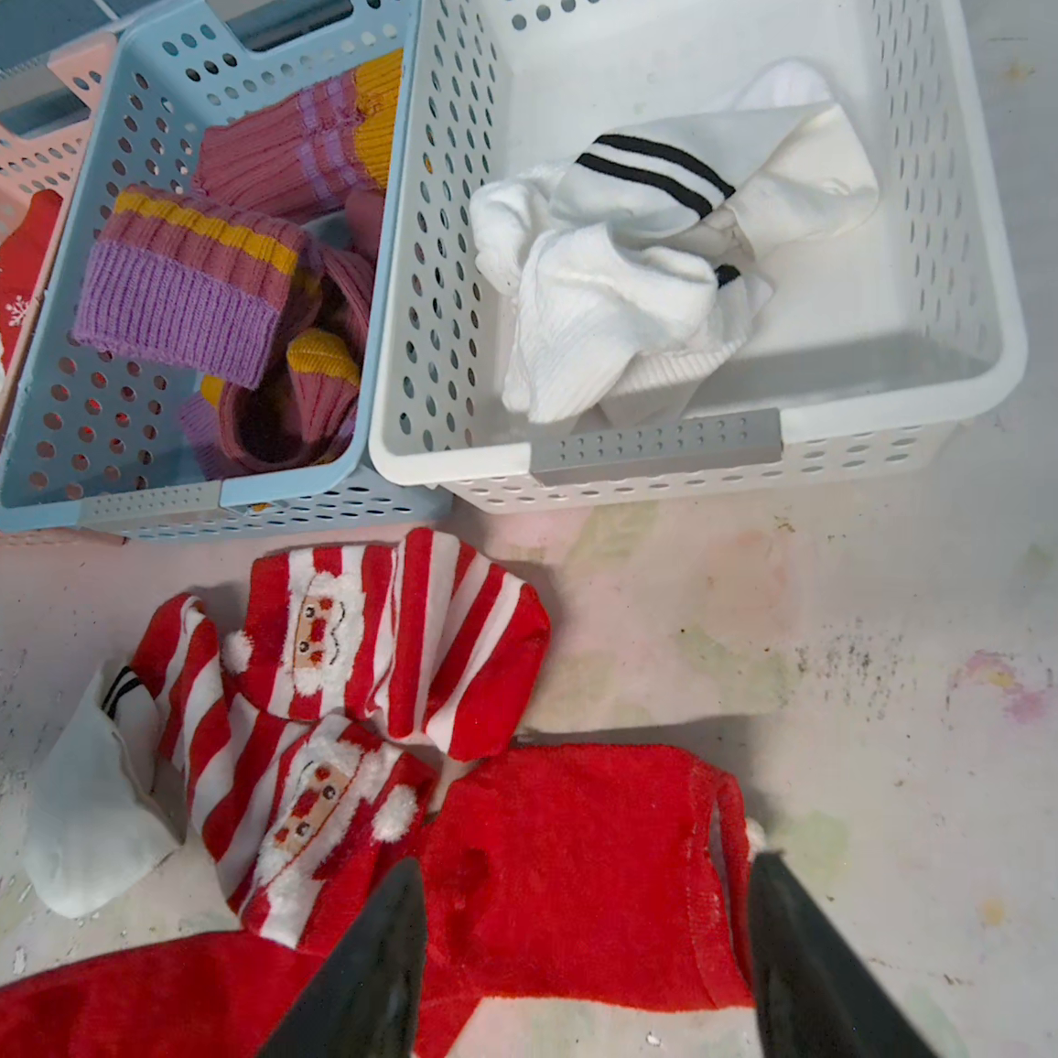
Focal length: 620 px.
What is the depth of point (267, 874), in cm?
25.2
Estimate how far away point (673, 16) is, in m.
0.347
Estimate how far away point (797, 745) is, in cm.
23.8
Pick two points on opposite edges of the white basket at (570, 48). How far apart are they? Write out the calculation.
True size ~ 21.7 cm
Edge pixels: (396, 235), (1004, 235)
Size in pixels = 1004 - 396 = 608 px
